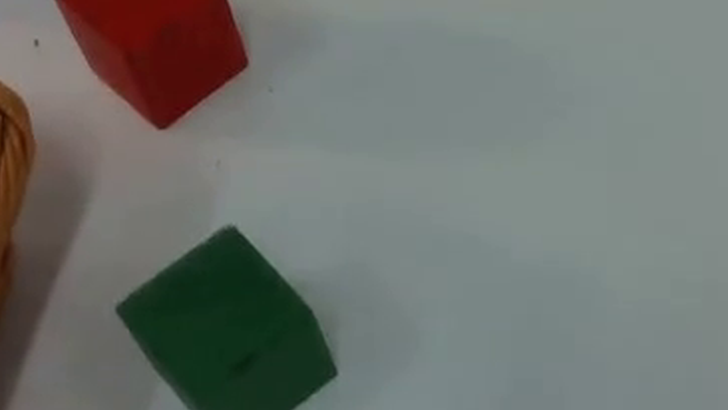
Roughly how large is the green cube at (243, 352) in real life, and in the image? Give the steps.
Physical span ≈ 6.4 cm
Edge pixels: (173, 265), (289, 409)
Apparent span = √((289 − 173)² + (409 − 265)²) = 185 px
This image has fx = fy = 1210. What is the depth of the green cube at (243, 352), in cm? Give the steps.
Distance from the camera = focal length × physical span / apparent span = 1210 × 6.4 / 185 = 41.9 cm
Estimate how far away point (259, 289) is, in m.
0.405
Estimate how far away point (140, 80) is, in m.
0.475
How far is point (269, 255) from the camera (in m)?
0.471
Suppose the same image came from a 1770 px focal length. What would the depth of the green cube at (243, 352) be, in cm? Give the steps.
Distance from the camera = focal length × physical span / apparent span = 1770 × 6.4 / 185 = 61.2 cm
